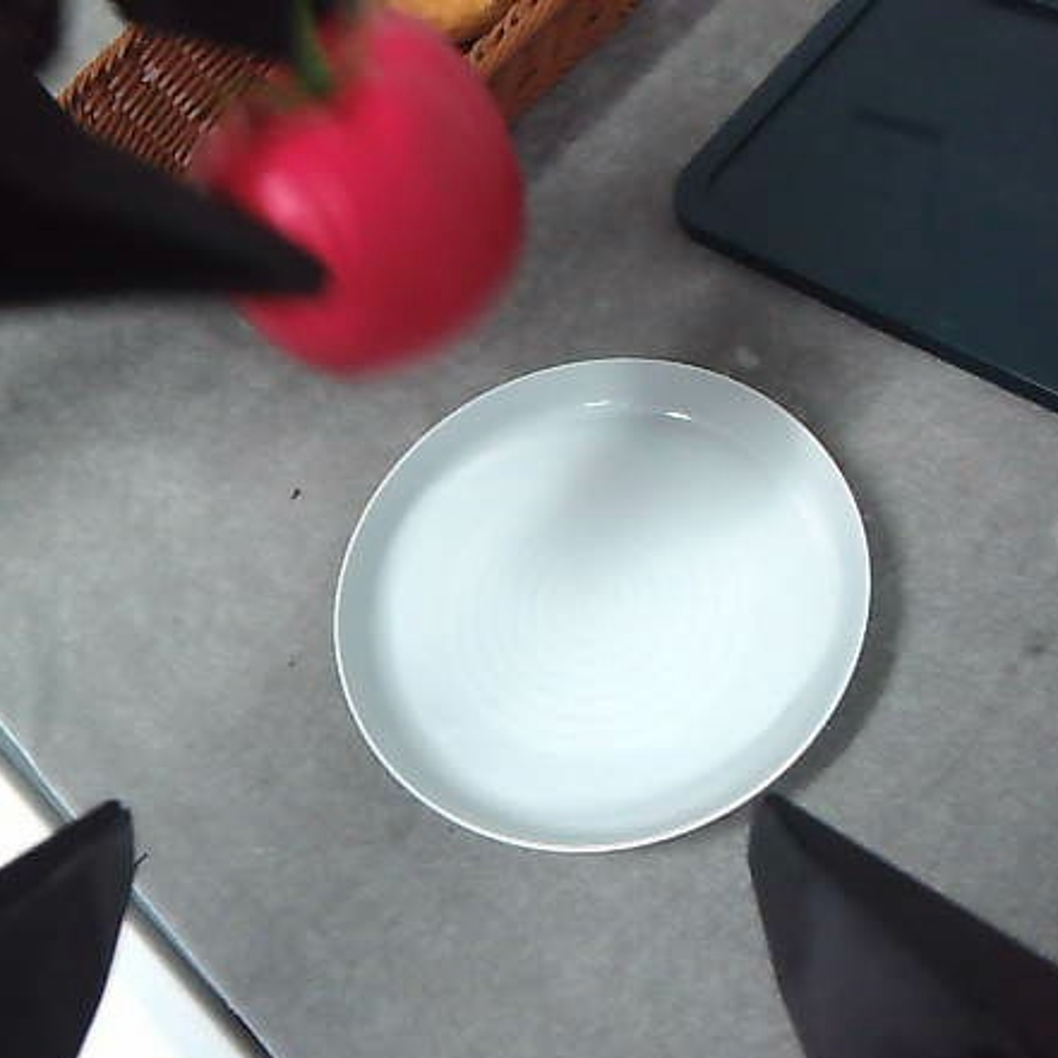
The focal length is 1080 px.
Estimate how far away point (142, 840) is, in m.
0.408
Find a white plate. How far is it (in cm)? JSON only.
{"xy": [605, 581], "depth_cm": 38.7}
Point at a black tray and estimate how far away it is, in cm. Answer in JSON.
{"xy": [963, 169], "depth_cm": 40.9}
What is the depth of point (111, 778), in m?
0.424
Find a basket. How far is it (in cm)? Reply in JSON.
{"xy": [152, 94], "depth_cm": 54.2}
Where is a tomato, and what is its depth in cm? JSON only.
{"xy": [392, 178], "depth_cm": 22.4}
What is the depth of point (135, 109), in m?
0.541
